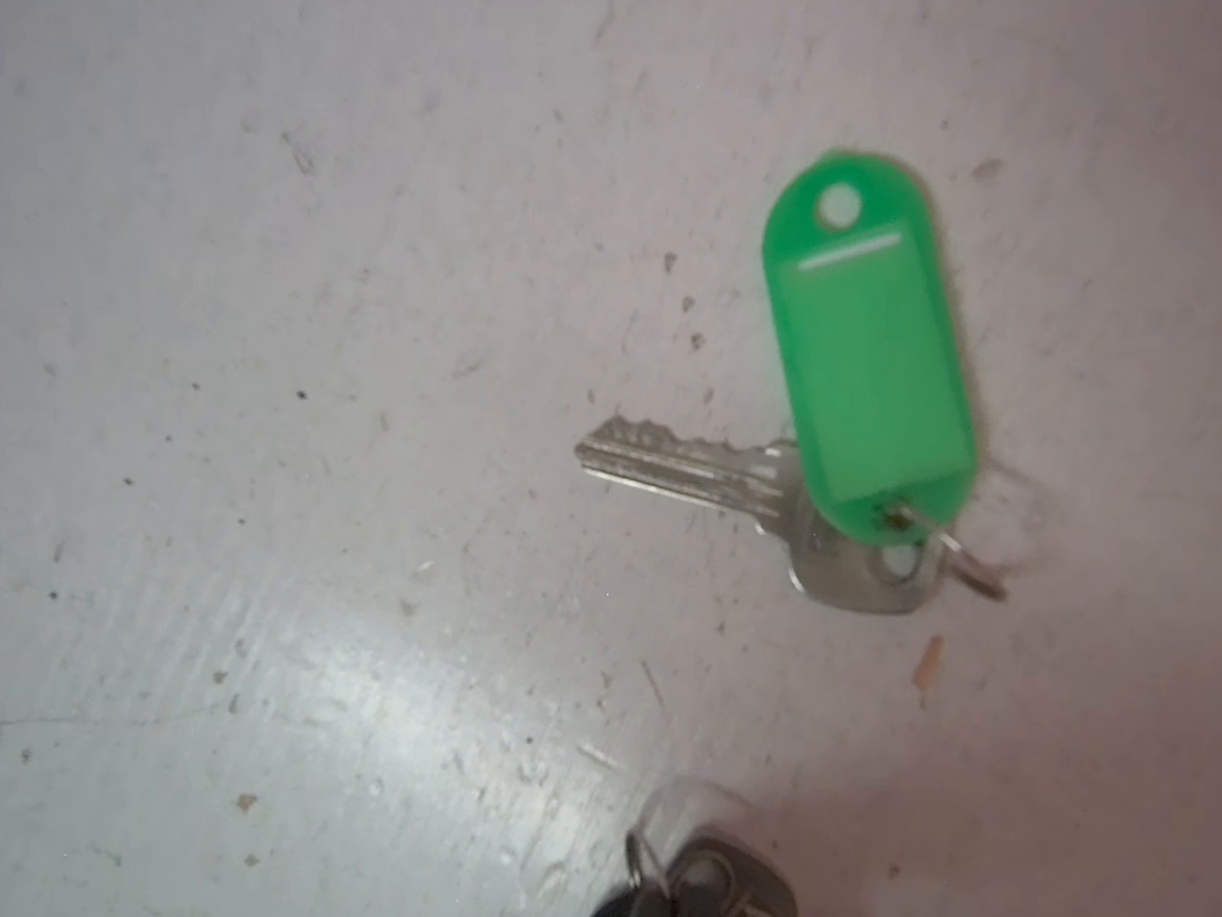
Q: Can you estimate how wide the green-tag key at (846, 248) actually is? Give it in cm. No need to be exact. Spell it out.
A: two centimetres
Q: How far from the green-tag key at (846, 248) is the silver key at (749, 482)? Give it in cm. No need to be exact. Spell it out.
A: three centimetres
